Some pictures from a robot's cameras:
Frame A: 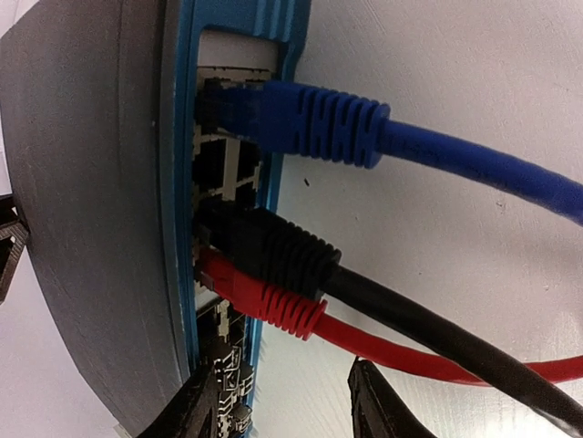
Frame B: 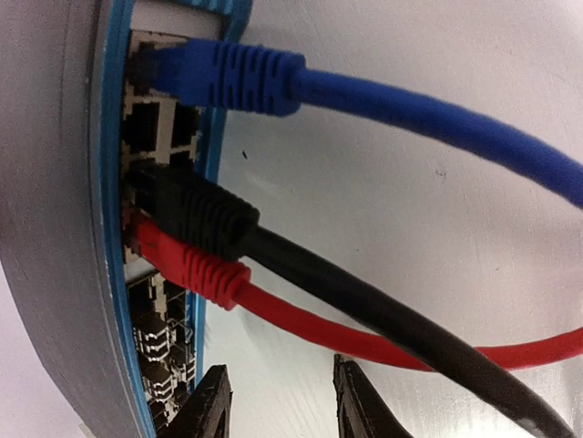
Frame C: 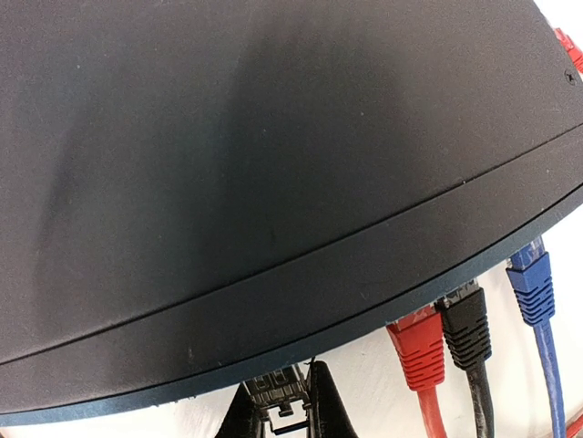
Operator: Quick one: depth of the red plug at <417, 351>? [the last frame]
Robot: 72 millimetres.
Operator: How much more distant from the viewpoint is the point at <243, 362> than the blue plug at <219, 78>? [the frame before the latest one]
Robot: 71 millimetres.
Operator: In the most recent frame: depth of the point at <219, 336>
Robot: 61 millimetres.
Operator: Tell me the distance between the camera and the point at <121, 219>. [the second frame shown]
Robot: 69 millimetres.
